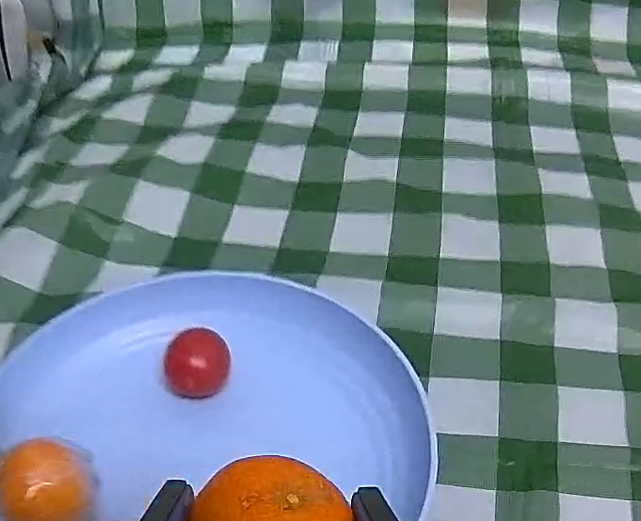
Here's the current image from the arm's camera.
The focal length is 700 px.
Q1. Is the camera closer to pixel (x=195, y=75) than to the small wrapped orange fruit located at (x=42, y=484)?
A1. No

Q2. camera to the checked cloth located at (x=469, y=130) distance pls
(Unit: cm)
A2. About 46.9 centimetres

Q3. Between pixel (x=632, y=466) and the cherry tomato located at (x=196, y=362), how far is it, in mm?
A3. About 194 millimetres

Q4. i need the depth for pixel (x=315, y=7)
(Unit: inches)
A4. About 22.9 inches

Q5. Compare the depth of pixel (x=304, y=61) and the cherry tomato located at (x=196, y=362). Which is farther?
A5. Pixel (x=304, y=61)

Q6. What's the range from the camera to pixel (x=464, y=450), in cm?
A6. About 28.5 centimetres

